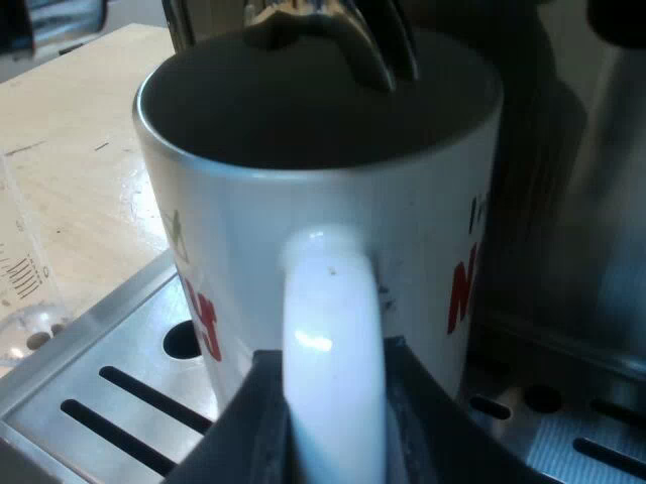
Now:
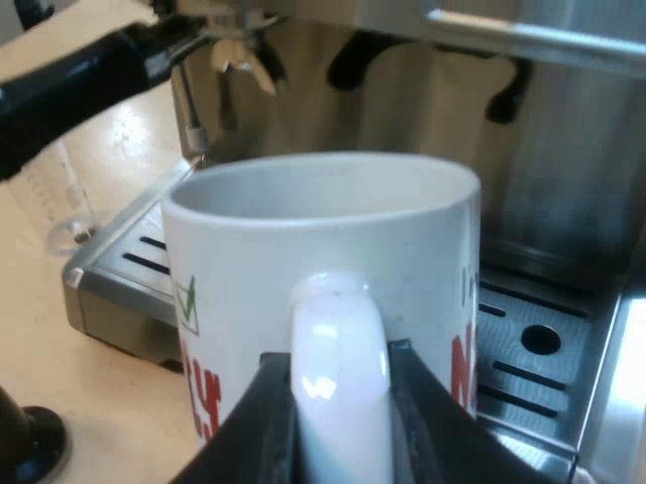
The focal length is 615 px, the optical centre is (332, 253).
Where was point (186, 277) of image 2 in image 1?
moved
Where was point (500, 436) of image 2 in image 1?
out of view
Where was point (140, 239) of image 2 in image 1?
[104, 369]
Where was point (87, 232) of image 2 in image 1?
[49, 331]
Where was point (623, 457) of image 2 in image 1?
out of view
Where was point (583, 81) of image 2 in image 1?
out of view
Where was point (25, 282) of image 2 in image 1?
out of view
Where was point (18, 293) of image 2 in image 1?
out of view
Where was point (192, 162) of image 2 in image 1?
hidden
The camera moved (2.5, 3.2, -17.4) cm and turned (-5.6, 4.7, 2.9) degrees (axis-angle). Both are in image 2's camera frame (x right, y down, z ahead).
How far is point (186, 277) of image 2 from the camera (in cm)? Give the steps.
Same point in image 1: it moved, so can't triangulate
Estimated depth ~ 14.4 cm
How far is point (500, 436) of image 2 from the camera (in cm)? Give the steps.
Same point in image 1: out of view, so can't triangulate
Estimated depth ~ 27.6 cm
